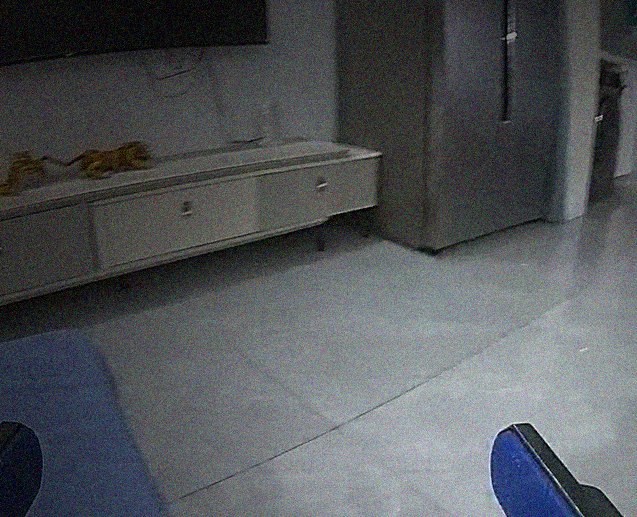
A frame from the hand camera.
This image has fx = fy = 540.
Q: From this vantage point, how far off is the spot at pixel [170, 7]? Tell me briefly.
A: Approximately 1.68 m.
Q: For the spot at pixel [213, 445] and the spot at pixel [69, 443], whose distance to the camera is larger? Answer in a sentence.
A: The spot at pixel [213, 445] is further.
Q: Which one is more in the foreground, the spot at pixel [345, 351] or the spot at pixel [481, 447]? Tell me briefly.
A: Closer: the spot at pixel [481, 447]
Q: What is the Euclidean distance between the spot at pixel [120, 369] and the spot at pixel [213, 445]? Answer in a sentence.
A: It comes to 0.40 m.
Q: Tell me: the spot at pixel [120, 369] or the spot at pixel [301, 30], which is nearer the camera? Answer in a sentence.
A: The spot at pixel [120, 369] is closer to the camera.
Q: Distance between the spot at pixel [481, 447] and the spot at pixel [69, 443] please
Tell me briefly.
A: About 0.92 m, straight-line.
